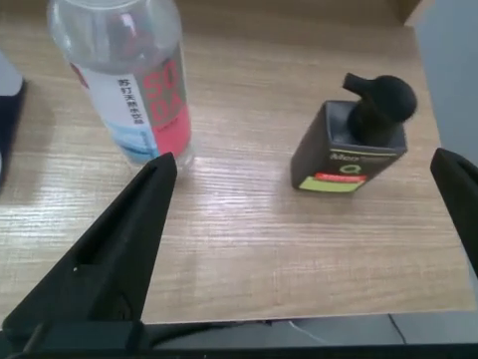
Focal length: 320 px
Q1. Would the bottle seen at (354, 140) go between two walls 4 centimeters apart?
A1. no

